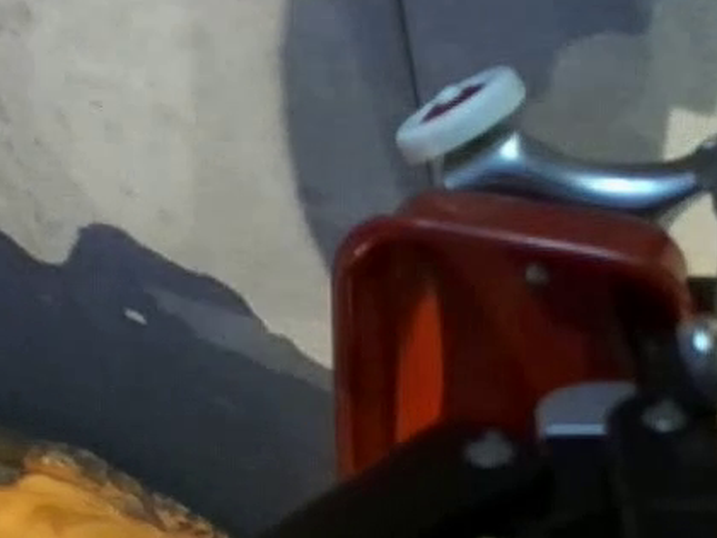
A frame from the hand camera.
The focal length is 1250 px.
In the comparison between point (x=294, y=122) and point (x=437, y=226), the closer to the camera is point (x=437, y=226).
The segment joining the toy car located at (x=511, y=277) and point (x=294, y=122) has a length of 9.4 centimetres.
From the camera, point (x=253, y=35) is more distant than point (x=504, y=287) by 7.3 centimetres.
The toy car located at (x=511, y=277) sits 15.8 centimetres from the camera.
